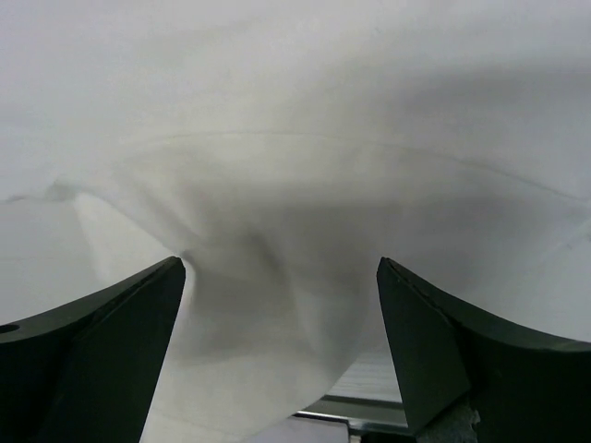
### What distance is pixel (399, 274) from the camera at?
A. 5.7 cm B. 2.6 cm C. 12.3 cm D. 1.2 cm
C. 12.3 cm

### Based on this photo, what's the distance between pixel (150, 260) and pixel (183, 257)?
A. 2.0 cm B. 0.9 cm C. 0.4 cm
A. 2.0 cm

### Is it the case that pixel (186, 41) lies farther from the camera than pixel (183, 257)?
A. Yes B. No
B. No

